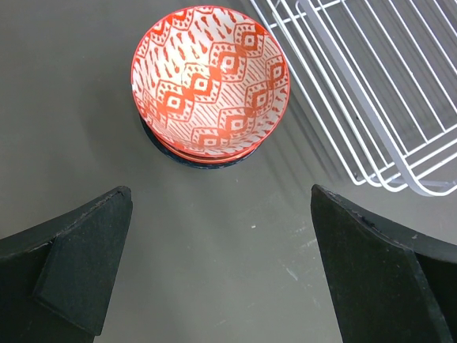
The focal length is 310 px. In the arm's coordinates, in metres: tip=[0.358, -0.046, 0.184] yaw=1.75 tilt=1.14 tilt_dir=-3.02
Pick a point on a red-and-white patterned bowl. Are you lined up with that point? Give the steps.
Red-and-white patterned bowl: pixel (210, 72)
Where the gripper would land, going straight down: (200, 217)
Offset right in the picture ≈ 0.003 m
Offset up in the picture ≈ 0.120 m
Picture right, in the arm's axes = (cos(yaw), sin(yaw)) = (cos(1.75), sin(1.75)) = (-0.178, 0.984)
Picture up, in the arm's axes = (-sin(yaw), cos(yaw)) = (-0.984, -0.178)
Move = offset right × picture right + offset up × picture up = 0.003 × (-0.178, 0.984) + 0.120 × (-0.984, -0.178) = (-0.119, -0.018) m
Target = tip + move = (0.358, -0.046) + (-0.119, -0.018) = (0.239, -0.064) m
Length of the move = √((-0.119)² + (-0.018)²) = 0.120 m
Lined up (within 0.02 m)? 0.120 ≥ 0.02, so no
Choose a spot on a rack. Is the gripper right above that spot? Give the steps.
Rack: pixel (370, 35)
Where the gripper would land, going straight down: (200, 217)
Offset right in the picture ≈ 0.207 m
Offset up in the picture ≈ 0.222 m
Picture right, in the arm's axes = (cos(yaw), sin(yaw)) = (cos(1.75), sin(1.75)) = (-0.178, 0.984)
Picture up, in the arm's axes = (-sin(yaw), cos(yaw)) = (-0.984, -0.178)
Move = offset right × picture right + offset up × picture up = 0.207 × (-0.178, 0.984) + 0.222 × (-0.984, -0.178) = (-0.255, 0.164) m
Target = tip + move = (0.358, -0.046) + (-0.255, 0.164) = (0.103, 0.118) m
Length of the move = √((-0.255)² + 0.164²) = 0.303 m
Lined up (within 0.02 m)? 0.303 ≥ 0.02, so no
